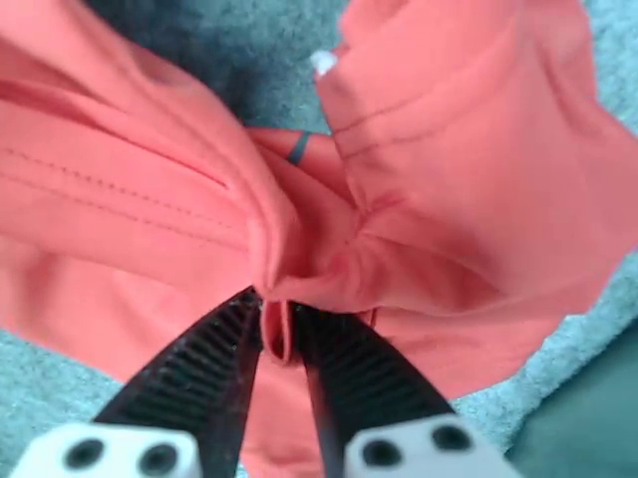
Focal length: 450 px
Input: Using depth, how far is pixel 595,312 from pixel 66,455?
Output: 6.0 inches
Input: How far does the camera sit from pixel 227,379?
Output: 3.7 inches
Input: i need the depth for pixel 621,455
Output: 6.5 inches
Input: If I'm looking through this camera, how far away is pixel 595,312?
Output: 5.9 inches
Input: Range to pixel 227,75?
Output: 4.6 inches
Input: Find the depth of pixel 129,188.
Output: 4.7 inches
